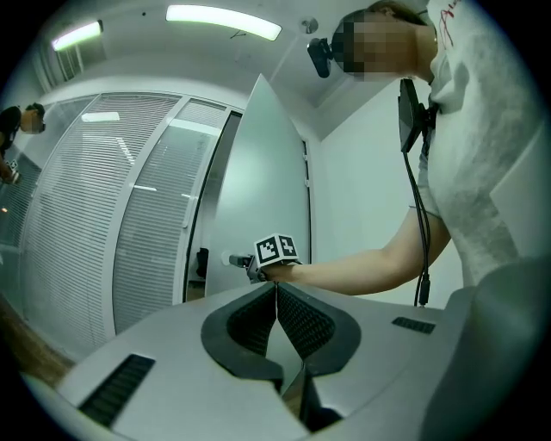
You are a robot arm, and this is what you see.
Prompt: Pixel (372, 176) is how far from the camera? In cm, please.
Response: Looks like 86.1 cm.

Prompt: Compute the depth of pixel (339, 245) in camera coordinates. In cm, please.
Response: Pixel (339, 245) sits about 101.4 cm away.

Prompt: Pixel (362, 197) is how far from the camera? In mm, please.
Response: 918 mm from the camera.

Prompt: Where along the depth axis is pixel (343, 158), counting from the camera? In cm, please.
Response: Pixel (343, 158) sits about 113.6 cm away.

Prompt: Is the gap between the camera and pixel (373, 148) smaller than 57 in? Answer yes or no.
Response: yes

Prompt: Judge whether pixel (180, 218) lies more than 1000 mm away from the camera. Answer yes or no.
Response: no

